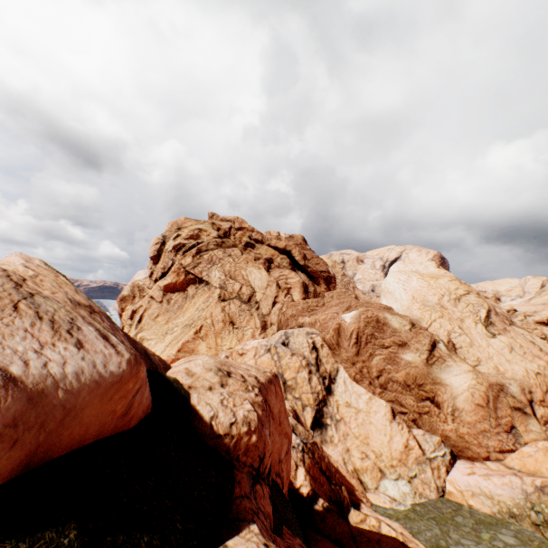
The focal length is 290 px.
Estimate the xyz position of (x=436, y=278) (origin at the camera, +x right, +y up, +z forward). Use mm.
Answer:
(20410, -627, 36753)

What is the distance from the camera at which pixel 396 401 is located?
25967 millimetres

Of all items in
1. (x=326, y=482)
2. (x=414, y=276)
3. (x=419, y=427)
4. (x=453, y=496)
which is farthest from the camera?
(x=414, y=276)

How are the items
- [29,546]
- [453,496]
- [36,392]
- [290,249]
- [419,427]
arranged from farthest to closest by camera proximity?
1. [290,249]
2. [419,427]
3. [453,496]
4. [36,392]
5. [29,546]

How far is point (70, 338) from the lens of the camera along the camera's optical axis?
411 cm

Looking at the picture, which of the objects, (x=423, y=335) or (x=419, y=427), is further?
(x=423, y=335)

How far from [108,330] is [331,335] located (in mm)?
26694

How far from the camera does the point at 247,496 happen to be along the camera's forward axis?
5.99 metres

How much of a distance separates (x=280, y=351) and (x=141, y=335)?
732 inches

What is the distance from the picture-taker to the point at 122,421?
435 centimetres

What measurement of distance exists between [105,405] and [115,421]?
0.42m

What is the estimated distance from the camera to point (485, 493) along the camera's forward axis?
20.3 m

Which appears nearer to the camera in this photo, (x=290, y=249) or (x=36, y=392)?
(x=36, y=392)

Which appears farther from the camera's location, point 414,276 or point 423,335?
point 414,276

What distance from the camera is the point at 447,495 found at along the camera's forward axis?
2163 centimetres

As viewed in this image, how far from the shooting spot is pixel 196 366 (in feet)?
27.5

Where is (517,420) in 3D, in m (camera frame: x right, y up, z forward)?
(20.24, -12.13, 24.60)

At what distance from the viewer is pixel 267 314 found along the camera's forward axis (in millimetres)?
39035

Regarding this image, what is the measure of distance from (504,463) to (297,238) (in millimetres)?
43758

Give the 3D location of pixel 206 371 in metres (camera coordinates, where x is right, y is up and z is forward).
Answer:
(-1.92, -2.76, 8.24)

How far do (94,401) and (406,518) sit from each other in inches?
887

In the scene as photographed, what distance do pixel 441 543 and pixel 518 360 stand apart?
821 inches

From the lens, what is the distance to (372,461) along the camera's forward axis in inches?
893
